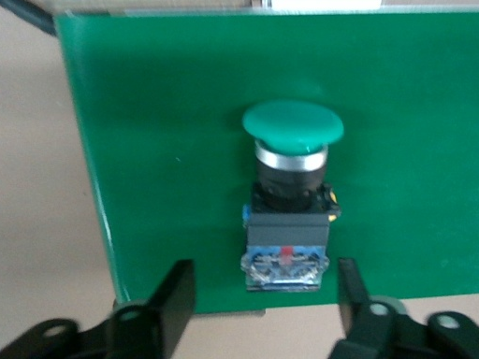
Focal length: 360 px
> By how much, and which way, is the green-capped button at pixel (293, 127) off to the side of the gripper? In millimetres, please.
12 mm right or so.
